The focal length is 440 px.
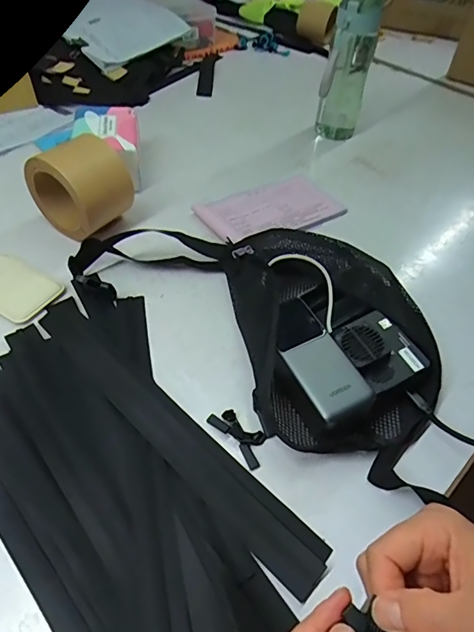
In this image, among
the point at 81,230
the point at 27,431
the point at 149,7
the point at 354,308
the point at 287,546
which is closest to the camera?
the point at 287,546

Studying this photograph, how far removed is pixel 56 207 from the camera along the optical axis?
0.530 m

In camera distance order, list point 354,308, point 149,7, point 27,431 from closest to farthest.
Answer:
point 27,431, point 354,308, point 149,7

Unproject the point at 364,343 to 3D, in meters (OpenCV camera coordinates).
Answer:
(0.118, 0.025, 0.409)

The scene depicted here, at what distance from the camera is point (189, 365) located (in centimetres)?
44.1

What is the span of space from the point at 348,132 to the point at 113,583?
74.9 cm

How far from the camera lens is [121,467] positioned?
0.361 m

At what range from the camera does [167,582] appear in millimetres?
308

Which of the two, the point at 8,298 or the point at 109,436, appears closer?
the point at 109,436

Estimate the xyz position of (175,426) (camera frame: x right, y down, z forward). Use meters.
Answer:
(-0.055, 0.098, 0.391)

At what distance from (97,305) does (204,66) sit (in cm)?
66.7

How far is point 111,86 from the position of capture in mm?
803

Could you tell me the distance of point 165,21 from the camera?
0.830 meters

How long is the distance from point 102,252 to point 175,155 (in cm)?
44.6

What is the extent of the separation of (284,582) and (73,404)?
22.7 cm

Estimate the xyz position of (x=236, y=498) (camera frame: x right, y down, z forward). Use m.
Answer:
(0.000, 0.148, 0.356)

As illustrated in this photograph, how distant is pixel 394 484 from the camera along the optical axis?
0.359 m

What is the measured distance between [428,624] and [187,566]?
167mm

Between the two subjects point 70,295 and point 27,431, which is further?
point 70,295

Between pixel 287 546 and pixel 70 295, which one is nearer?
pixel 287 546

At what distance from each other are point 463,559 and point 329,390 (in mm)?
161

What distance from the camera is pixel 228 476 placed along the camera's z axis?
0.368 metres

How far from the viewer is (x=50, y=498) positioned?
1.122 ft
